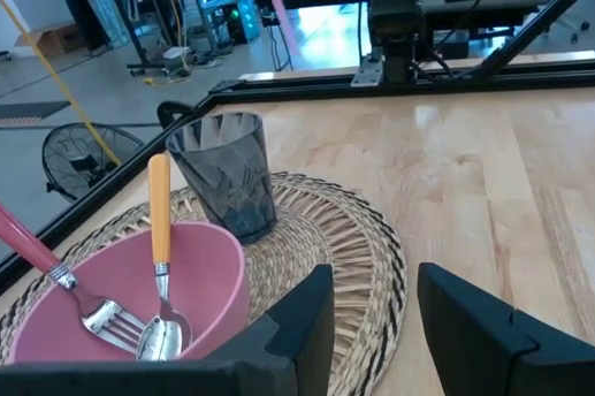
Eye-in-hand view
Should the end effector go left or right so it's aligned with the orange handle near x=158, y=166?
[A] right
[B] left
B
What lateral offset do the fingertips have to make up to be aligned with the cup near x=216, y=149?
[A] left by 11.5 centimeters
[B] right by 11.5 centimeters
A
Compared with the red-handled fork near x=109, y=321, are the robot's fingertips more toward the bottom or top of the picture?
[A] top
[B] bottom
A
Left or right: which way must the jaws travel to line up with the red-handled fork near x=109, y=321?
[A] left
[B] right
A
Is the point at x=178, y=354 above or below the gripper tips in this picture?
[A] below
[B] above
A
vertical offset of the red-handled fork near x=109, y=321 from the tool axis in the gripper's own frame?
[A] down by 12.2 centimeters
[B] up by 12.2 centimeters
A
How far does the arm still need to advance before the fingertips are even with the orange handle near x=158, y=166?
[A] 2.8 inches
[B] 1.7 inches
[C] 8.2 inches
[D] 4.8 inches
C
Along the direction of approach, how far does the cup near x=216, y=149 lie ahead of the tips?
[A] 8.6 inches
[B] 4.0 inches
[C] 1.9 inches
A
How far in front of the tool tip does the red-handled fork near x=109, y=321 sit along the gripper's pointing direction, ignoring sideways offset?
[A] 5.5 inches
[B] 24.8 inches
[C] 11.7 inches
A
